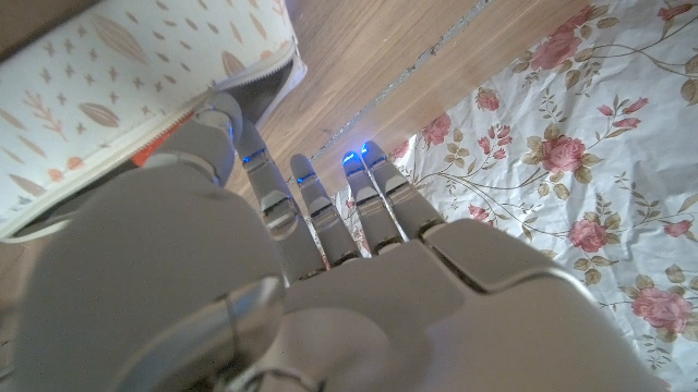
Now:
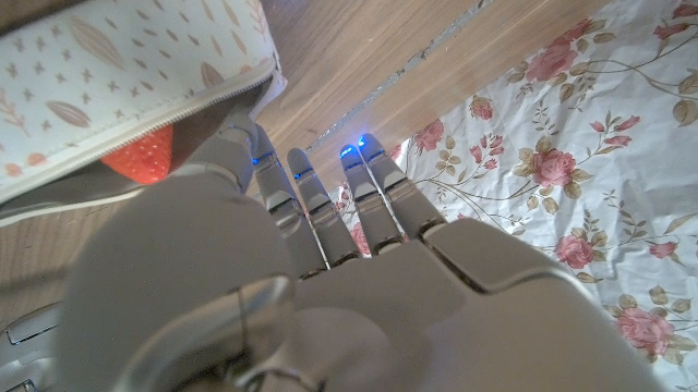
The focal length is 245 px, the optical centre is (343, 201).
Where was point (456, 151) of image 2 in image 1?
[464, 144]
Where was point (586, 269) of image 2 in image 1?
[600, 252]
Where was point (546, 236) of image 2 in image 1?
[559, 222]
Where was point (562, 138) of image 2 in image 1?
[570, 124]
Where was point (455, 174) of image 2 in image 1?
[464, 166]
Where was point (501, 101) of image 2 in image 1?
[507, 92]
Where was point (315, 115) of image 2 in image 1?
[331, 115]
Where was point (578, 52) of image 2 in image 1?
[582, 39]
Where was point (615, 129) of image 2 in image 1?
[624, 111]
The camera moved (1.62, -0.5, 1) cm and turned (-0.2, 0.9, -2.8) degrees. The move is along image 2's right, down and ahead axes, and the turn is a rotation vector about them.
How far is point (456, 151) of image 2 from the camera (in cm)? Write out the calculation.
Match in image 1: (464, 144)
Lens distortion: small
With the camera's turn undone = (464, 144) rotated by (0.2, -0.9, 2.8) degrees = (462, 149)
Disparity in x = 462 - 456 = 6 px, too small to triangulate
Depth by eye ≈ 46.9 cm
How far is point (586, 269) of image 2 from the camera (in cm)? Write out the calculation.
Match in image 1: (600, 252)
Lens distortion: small
With the camera's turn undone = (600, 252) rotated by (0.2, -0.9, 2.8) degrees = (589, 262)
Disparity in y = 262 - 269 = -7 px, too small to triangulate
Depth by eye ≈ 37.7 cm
